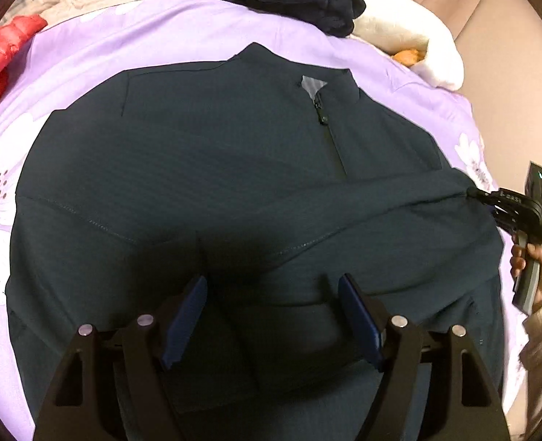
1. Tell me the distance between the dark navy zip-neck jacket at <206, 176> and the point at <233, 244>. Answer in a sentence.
It comes to 52 millimetres.
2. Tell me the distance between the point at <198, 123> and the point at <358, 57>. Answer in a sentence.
It comes to 357 millimetres.
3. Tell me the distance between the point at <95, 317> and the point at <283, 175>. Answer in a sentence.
It comes to 159 millimetres.
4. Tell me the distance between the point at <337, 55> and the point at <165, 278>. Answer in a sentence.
It comes to 412 millimetres.
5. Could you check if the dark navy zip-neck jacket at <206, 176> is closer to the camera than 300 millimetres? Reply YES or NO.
YES
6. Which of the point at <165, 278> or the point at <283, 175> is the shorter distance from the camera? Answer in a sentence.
The closer one is the point at <165, 278>.
